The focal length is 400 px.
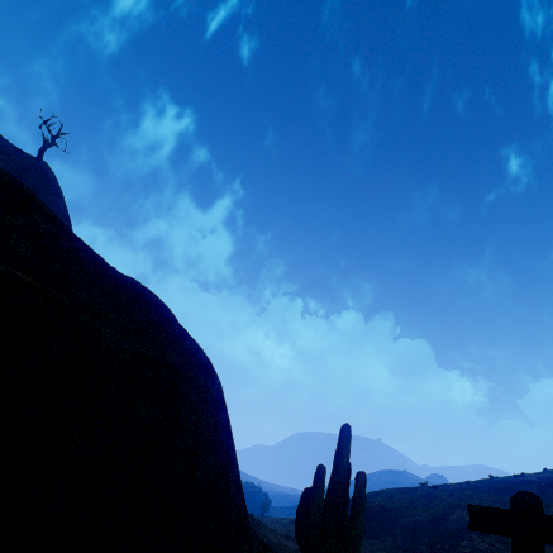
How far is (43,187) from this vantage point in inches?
1136

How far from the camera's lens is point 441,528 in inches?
969

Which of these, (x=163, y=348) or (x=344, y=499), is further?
(x=344, y=499)

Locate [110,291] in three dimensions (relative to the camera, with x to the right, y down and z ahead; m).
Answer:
(-3.28, 0.36, 8.61)

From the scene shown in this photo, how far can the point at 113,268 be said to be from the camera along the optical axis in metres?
9.48

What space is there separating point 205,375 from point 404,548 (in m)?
24.0

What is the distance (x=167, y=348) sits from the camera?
8.06m

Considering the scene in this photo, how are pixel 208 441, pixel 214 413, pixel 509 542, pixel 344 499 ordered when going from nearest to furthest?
1. pixel 208 441
2. pixel 214 413
3. pixel 344 499
4. pixel 509 542

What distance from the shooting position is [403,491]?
39738mm

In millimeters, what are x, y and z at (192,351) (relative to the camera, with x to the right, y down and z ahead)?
(-1678, 1551, 8367)

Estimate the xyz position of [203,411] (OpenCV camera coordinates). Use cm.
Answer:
(-130, 243, 718)

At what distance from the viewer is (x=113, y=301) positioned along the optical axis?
333 inches

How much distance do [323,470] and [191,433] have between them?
13.7ft

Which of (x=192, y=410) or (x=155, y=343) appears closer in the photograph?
(x=192, y=410)

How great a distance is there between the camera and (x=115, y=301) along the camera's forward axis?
8487mm

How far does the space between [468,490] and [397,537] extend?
12174 mm

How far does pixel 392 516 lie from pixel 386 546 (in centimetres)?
449

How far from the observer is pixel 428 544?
2294 centimetres

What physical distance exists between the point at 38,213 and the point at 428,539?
27714 millimetres

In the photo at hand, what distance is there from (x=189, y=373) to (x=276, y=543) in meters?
16.7

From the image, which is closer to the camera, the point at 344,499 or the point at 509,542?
the point at 344,499

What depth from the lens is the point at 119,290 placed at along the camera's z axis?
8777 mm

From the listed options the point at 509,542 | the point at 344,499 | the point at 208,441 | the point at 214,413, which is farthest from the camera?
the point at 509,542
